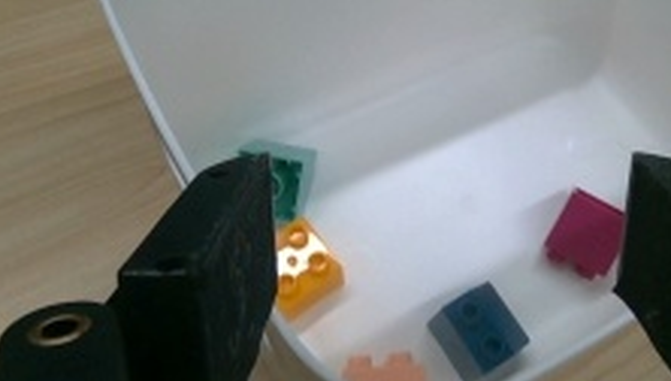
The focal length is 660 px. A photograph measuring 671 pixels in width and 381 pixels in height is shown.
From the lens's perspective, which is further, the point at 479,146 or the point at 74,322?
the point at 479,146

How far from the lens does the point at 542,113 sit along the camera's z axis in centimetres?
35.4

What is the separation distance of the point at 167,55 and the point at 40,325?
196mm

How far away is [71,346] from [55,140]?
297mm

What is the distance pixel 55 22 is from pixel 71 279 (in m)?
0.157

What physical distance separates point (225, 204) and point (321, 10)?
0.707 ft

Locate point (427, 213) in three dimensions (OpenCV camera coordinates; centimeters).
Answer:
(4.6, 1.1, 32.2)

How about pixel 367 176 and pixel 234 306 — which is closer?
pixel 234 306

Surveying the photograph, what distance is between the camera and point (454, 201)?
1.069 feet

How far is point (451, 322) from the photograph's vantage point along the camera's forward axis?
26.8cm

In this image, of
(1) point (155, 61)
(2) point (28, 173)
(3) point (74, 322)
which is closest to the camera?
(3) point (74, 322)

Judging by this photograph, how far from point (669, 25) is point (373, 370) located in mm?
225

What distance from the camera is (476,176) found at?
333mm

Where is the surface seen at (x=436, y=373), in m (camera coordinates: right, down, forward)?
(0.044, 0.079, 0.285)

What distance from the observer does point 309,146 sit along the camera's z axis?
0.334 m

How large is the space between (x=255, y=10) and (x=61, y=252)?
143 millimetres

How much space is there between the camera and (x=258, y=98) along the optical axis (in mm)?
308

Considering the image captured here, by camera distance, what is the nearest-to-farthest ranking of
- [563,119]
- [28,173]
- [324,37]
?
[324,37], [28,173], [563,119]

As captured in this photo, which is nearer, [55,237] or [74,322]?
[74,322]

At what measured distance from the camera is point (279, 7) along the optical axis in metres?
0.271

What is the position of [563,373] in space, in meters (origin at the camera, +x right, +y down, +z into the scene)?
(0.103, 0.082, 0.290)

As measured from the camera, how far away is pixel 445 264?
0.309 meters

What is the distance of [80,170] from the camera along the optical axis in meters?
0.330
